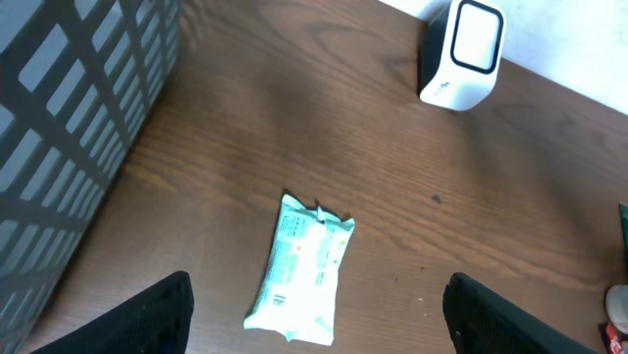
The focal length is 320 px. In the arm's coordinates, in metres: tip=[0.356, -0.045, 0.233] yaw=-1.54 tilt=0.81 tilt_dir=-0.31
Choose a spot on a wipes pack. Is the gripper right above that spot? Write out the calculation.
Wipes pack: pixel (295, 304)
Spot straight below the gripper: (233, 277)
Offset right in the image ~ 0.057 m
Offset up in the image ~ -0.024 m
Image right, in the arm's axes = (cos(yaw), sin(yaw)) = (cos(-1.54), sin(-1.54)) = (0.031, -1.000)
Image up, in the arm's axes = (-sin(yaw), cos(yaw)) = (1.000, 0.031)
Move = offset right * image right + offset up * image up = 0.057 * (0.031, -1.000) + (-0.024) * (1.000, 0.031) = (-0.022, -0.058) m
Target = tip + move = (0.356, -0.045) + (-0.022, -0.058) = (0.334, -0.103) m
Length of the move = sqrt((-0.022)**2 + (-0.058)**2) = 0.062 m
Lined up (within 0.02 m)? 0.062 >= 0.02, so no
